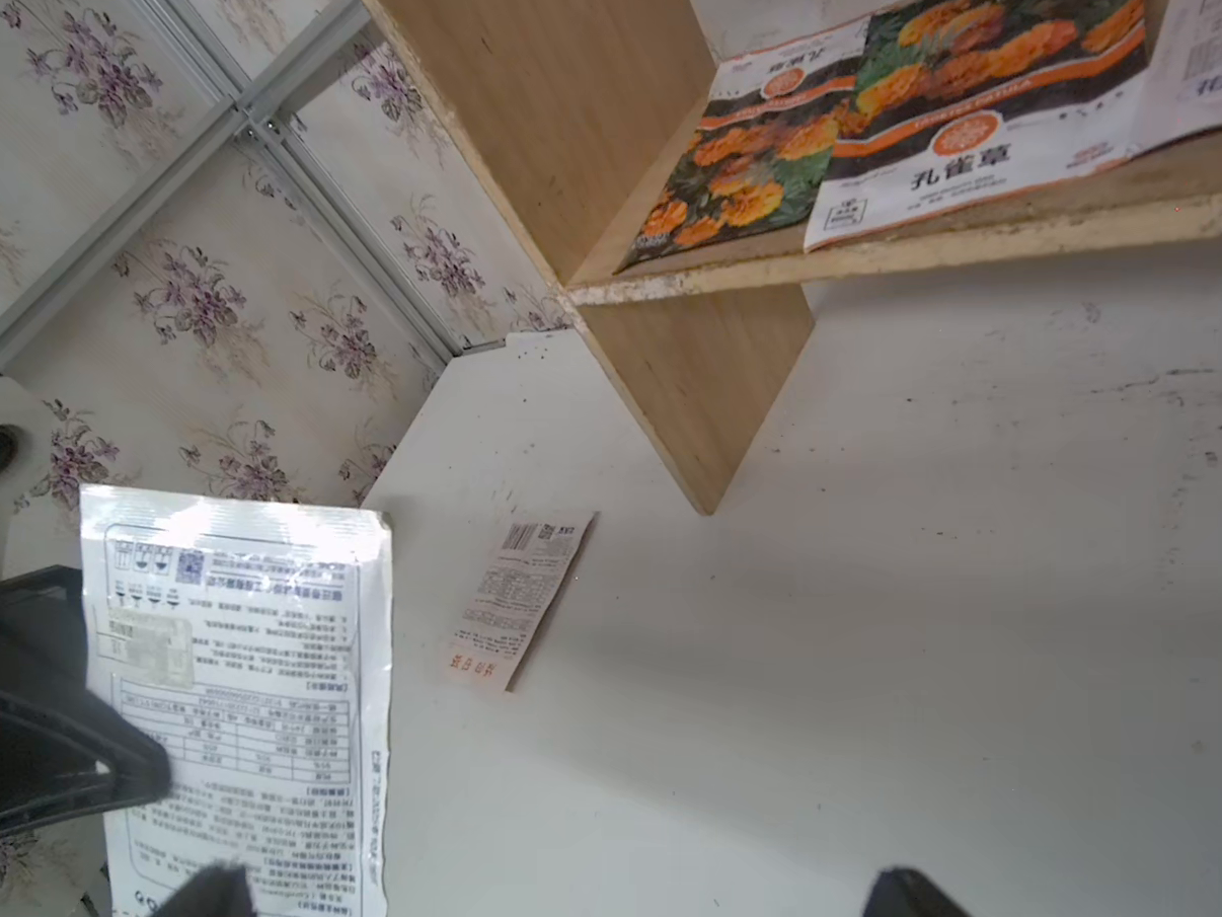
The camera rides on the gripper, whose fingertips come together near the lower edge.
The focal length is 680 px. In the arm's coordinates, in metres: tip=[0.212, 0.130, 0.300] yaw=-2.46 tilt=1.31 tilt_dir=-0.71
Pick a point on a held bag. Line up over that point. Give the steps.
Held bag: pixel (258, 710)
Spot straight below the gripper: below the image
Error right in the image: about -0.113 m
Error up in the image: about 0.072 m
Image right, in the arm's axes = (cos(yaw), sin(yaw)) = (cos(-2.46), sin(-2.46)) = (-0.777, -0.630)
Image up, in the arm's axes = (-sin(yaw), cos(yaw)) = (0.630, -0.777)
Move = error right * image right + error up * image up = -0.113 * (-0.777, -0.630) + 0.072 * (0.630, -0.777) = (0.133, 0.015) m
Goal = tip + move = (0.212, 0.130) + (0.133, 0.015) = (0.345, 0.145) m
Distance to move = sqrt(0.133^2 + 0.015^2) = 0.134 m
Lined up before moving (within 0.02 m)? 0.134 >= 0.02, so no
